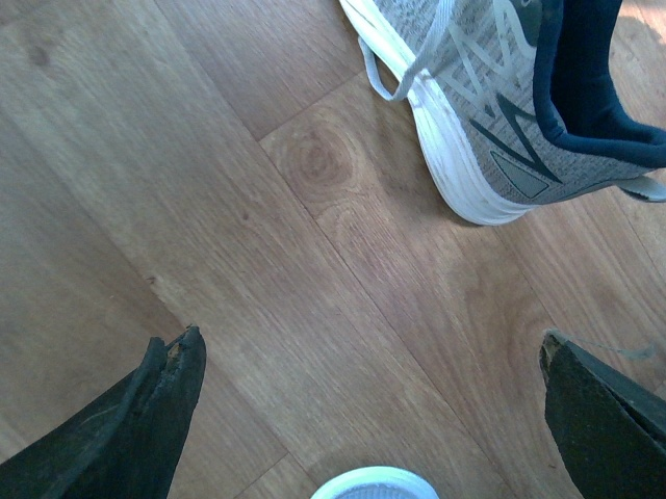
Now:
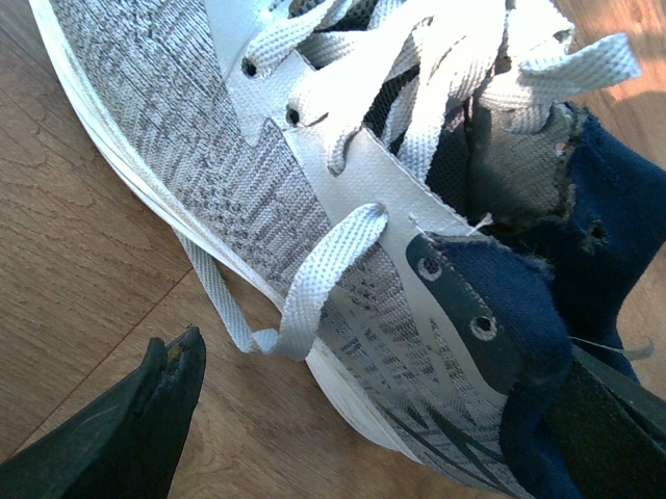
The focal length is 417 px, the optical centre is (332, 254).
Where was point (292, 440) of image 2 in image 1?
[402, 194]
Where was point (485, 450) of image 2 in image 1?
[526, 115]
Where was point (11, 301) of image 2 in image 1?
[279, 58]
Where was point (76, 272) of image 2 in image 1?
[310, 52]
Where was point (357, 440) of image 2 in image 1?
[441, 213]
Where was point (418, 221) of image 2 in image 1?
out of view
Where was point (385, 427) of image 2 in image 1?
[467, 152]
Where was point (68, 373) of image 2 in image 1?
[295, 105]
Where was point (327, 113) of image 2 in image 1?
out of view
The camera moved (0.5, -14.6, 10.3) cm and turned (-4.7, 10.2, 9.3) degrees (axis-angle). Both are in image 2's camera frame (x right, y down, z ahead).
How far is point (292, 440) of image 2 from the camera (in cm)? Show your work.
Match in image 1: (402, 194)
Lens distortion: small
With the camera's turn undone = (402, 194) rotated by (4.7, -10.2, -9.3) degrees = (315, 155)
Shift in y = 155 − 440 = -285 px
Pixels from centre = 155 − 254 = -99 px
Depth = (focal length × move down − pixels from centre × move ahead) ÷ shift = (417 × (-14.6) − (-99) × 10.3) ÷ (-285) = (-6088.2 − (-1019.7)) ÷ (-285) = -5068.5 ÷ (-285) = 17.8 cm
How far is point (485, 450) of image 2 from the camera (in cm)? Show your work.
Match in image 1: (526, 115)
Lens distortion: small
With the camera's turn undone = (526, 115) rotated by (4.7, -10.2, -9.3) degrees = (420, 62)
Shift in y = 62 − 450 = -388 px
Pixels from centre = 62 − 254 = -192 px
Depth = (focal length × move down − pixels from centre × move ahead) ÷ shift = (417 × (-14.6) − (-192) × 10.3) ÷ (-388) = (-6088.2 − (-1977.6)) ÷ (-388) = -4110.6 ÷ (-388) = 10.6 cm
